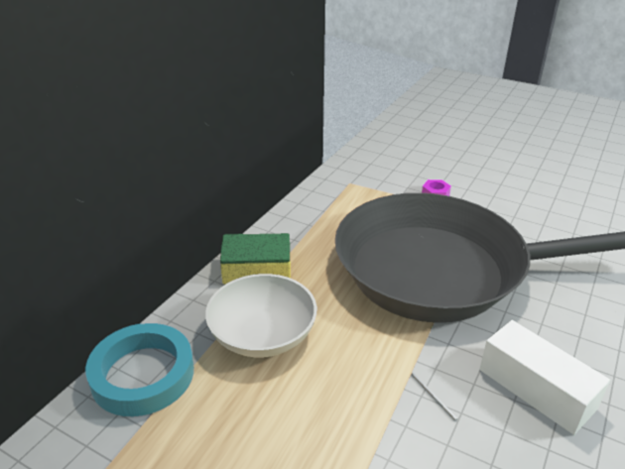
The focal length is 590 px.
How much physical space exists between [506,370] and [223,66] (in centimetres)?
83.1

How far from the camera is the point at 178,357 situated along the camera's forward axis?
2.001 feet

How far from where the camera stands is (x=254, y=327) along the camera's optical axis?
0.674m

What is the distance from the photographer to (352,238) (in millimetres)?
786

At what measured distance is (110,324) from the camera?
3.612 feet

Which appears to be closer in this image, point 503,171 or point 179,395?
point 179,395

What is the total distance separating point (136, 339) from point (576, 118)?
93.7 cm

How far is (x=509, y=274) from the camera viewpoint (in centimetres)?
73.3

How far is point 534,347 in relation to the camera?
0.597 metres

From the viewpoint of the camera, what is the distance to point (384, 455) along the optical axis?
0.546 metres

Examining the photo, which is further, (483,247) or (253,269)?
(483,247)

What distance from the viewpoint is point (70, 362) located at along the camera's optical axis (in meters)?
1.037

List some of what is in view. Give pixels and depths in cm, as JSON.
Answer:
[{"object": "pan", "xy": [444, 255], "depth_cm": 78.5}, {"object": "bowl", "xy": [261, 314], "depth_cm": 69.1}, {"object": "sponge", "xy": [255, 255], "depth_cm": 72.6}, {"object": "box", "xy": [544, 376], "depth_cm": 56.6}]

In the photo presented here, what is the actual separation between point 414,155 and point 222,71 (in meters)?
0.427

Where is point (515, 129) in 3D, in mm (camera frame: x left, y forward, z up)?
(-382, 1113, 198)

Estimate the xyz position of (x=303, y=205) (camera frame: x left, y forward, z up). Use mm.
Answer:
(14, 894, 43)

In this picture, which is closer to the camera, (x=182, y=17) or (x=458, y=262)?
(x=458, y=262)

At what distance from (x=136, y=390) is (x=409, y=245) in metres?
0.403
